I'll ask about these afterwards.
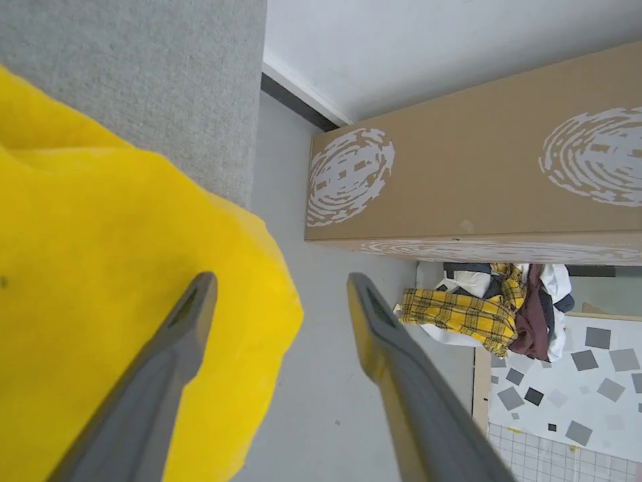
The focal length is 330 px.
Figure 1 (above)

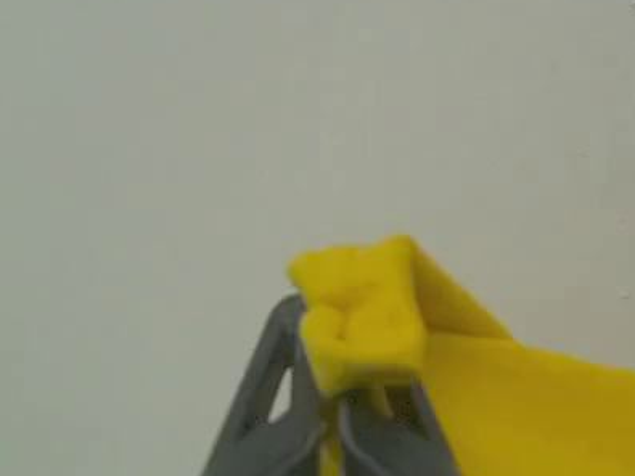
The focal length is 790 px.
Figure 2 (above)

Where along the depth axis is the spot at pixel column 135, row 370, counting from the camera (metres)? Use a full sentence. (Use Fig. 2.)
The spot at pixel column 135, row 370 appears at a camera distance of 0.272 metres.
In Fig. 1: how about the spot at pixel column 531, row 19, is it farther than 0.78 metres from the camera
No.
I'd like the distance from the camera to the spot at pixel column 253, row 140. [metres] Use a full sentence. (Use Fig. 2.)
As far as I can tell, the spot at pixel column 253, row 140 is 0.266 metres from the camera.
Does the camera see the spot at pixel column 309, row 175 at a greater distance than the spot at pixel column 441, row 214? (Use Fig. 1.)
Yes.
